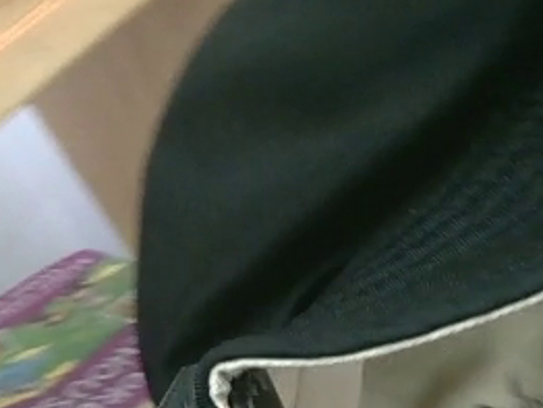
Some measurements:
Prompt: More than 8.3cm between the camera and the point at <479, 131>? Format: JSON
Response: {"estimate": true}

